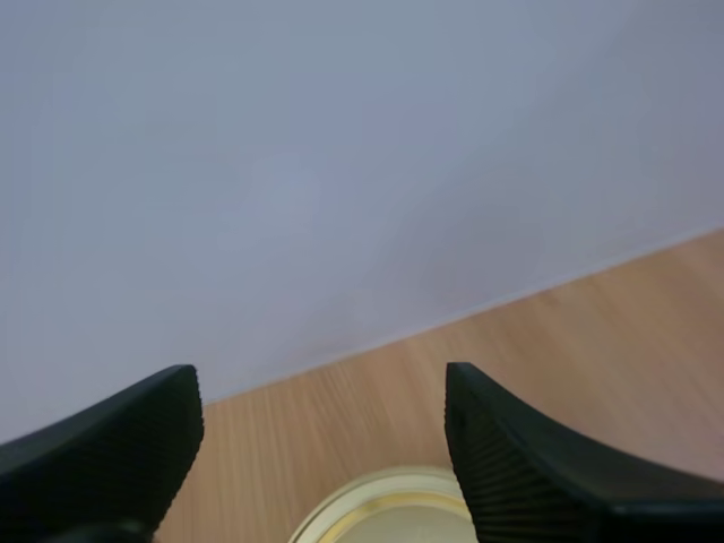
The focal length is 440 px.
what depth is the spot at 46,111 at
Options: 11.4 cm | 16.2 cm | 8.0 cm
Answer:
16.2 cm
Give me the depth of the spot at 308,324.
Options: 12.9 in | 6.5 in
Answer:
12.9 in
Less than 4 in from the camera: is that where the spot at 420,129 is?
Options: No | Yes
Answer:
No
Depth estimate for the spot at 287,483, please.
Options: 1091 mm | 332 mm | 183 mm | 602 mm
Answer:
332 mm
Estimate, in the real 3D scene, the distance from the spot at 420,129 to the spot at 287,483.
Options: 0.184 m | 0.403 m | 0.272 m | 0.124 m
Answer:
0.272 m
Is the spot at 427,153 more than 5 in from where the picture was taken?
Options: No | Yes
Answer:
Yes
